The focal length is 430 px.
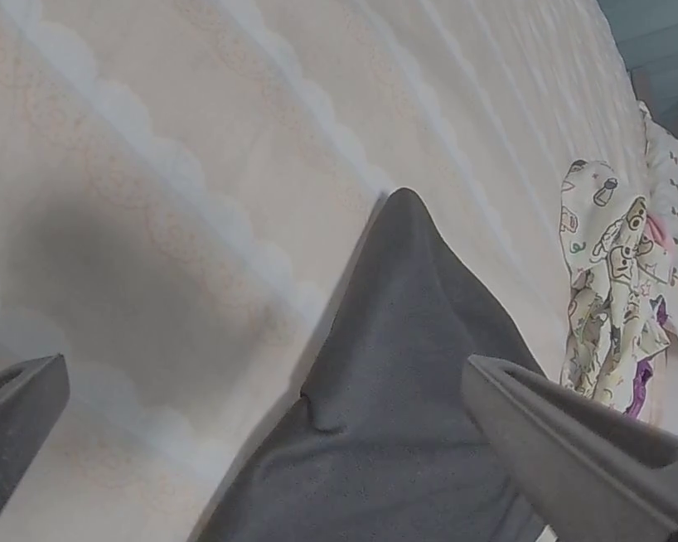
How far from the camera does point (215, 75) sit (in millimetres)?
153

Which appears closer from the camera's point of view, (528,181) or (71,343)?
(71,343)

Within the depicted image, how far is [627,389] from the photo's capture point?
438 millimetres

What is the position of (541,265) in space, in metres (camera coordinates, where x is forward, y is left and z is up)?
(0.407, -0.194, -0.001)

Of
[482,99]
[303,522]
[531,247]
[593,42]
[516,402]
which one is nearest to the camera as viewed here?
[516,402]

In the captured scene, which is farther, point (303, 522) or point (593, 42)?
point (593, 42)

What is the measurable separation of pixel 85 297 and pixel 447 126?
24.5cm

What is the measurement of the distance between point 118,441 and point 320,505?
94 mm

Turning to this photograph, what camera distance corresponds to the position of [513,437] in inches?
3.36

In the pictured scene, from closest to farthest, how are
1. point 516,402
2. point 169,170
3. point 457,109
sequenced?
1. point 516,402
2. point 169,170
3. point 457,109

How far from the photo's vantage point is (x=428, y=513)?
0.249 meters

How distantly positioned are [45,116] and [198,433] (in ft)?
0.410

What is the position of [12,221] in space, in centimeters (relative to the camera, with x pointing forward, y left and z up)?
(10.5, 9.6, 1.0)

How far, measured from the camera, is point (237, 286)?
0.546ft

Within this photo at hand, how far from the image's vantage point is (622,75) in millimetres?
1018

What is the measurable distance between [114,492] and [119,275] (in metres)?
0.076

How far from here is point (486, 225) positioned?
318 mm

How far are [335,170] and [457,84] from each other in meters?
0.154

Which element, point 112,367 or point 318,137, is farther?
point 318,137

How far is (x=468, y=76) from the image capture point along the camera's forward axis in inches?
12.22

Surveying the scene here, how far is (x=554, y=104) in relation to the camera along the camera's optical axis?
1.574ft

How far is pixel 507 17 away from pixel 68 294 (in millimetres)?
468

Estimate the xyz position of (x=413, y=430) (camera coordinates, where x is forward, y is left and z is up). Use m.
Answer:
(0.225, -0.039, -0.082)
